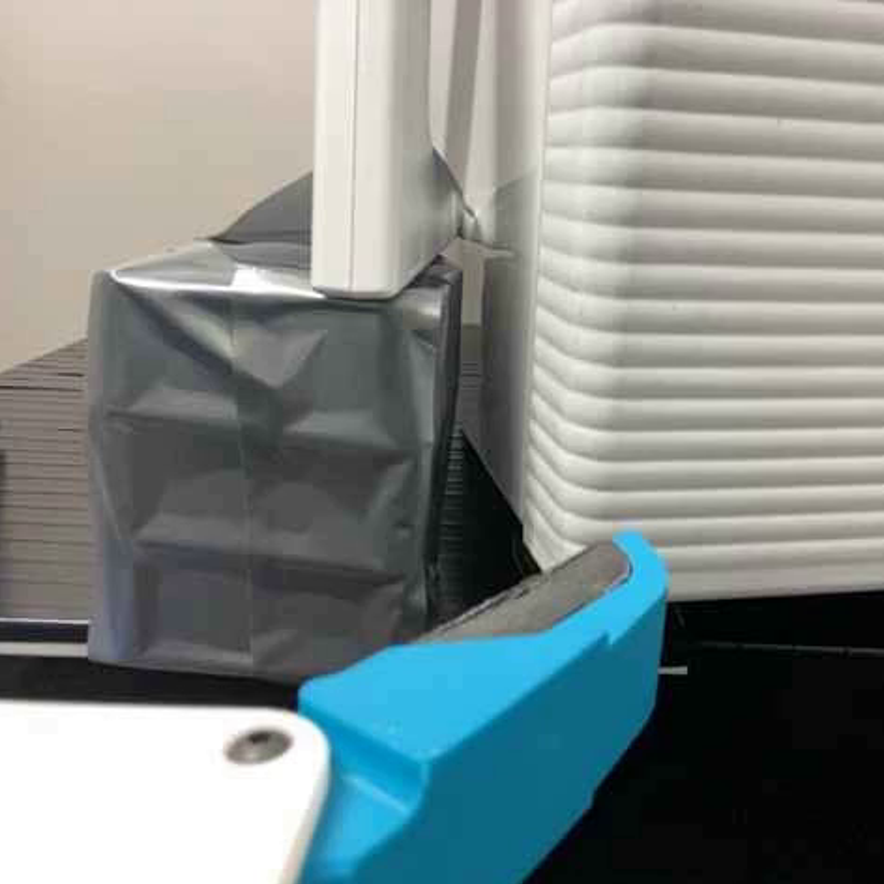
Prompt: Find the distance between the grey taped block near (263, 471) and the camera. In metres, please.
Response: The grey taped block near (263, 471) sits about 0.211m away.

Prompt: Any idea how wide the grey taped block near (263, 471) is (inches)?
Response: Best guess: 3.5in.

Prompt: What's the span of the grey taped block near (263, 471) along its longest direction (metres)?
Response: Around 0.144m long.

